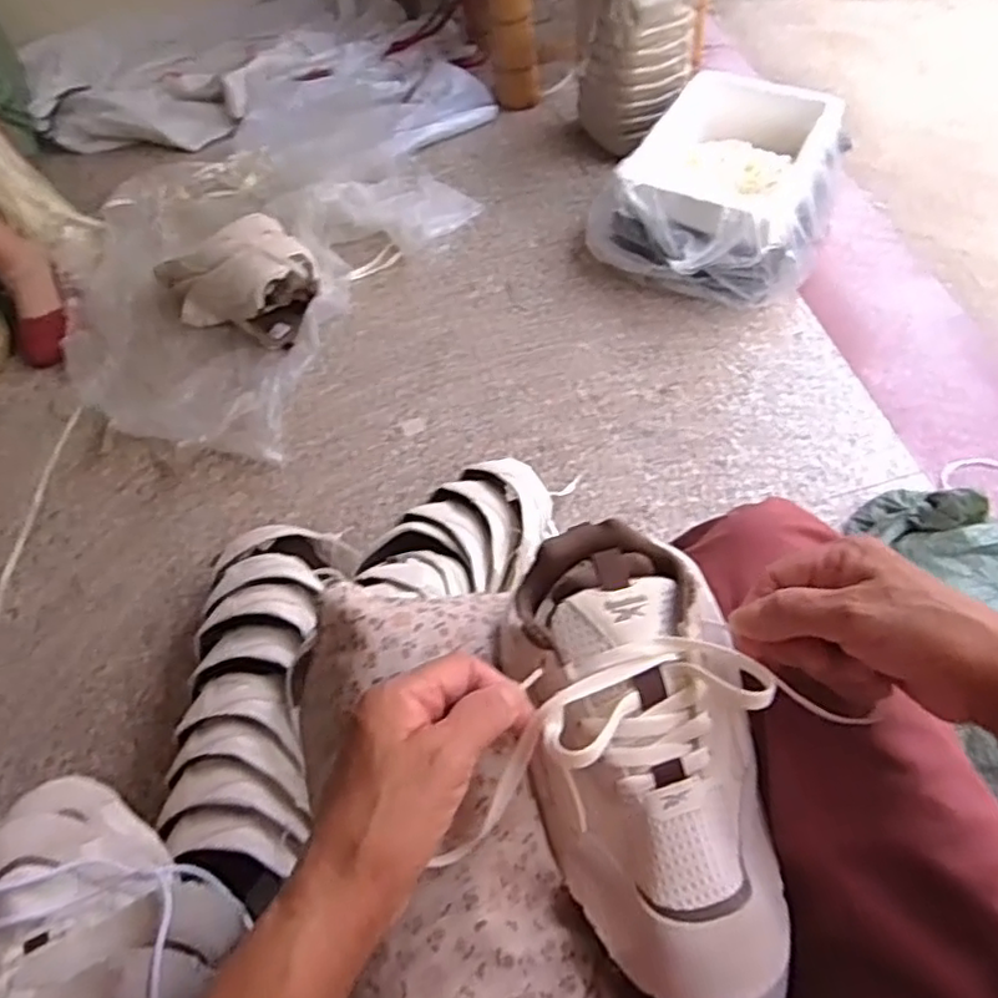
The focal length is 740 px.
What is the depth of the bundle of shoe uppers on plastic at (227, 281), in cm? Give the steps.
Opposite edges: (156, 280), (319, 280)
Physical size ≈ 25.2 cm
Size in the image = 319 - 156 = 163 px
Distance = focal length · physical size / size in the image = 740 · 25.2 / 163 = 114.4 cm
